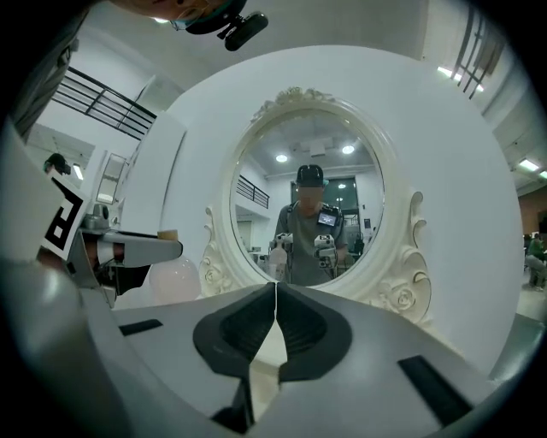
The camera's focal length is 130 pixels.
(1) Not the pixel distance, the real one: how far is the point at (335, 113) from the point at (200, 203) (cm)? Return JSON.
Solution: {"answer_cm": 60.7}
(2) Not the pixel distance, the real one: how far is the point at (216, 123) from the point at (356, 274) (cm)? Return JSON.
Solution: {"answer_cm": 87.9}
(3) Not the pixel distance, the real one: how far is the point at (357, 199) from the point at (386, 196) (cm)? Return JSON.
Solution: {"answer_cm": 7.2}
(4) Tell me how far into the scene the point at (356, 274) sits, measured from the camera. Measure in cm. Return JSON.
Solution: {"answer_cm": 23.0}
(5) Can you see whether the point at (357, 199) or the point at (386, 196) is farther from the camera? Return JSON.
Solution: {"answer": "point at (357, 199)"}
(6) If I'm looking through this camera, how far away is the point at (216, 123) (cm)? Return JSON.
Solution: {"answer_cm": 58.0}
